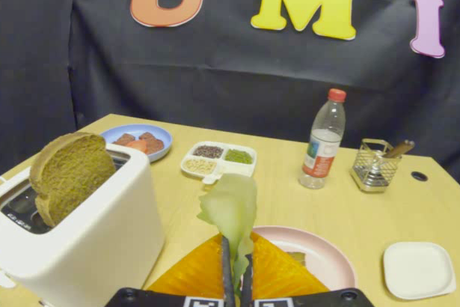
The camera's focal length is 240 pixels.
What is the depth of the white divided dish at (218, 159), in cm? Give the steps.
Actual size ≈ 16.8 cm
Edge pixels: (181, 162), (256, 162)
Apparent size = 256 − 181 = 75 px
Depth = focal length × actual size ÷ apparent size = 240 × 16.8 ÷ 75 = 53.8 cm
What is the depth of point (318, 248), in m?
0.295
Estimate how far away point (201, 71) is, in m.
0.788
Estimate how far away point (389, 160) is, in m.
0.454
